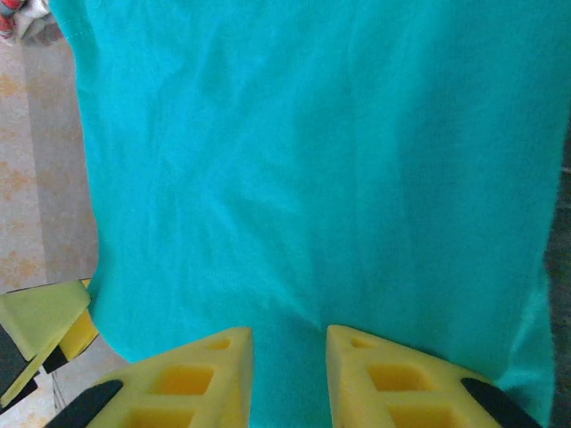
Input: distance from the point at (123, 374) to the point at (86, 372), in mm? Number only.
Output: 392
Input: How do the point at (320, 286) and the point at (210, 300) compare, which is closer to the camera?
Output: point at (320, 286)
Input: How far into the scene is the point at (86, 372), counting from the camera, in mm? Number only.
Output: 378
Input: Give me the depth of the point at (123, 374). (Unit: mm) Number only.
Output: 66
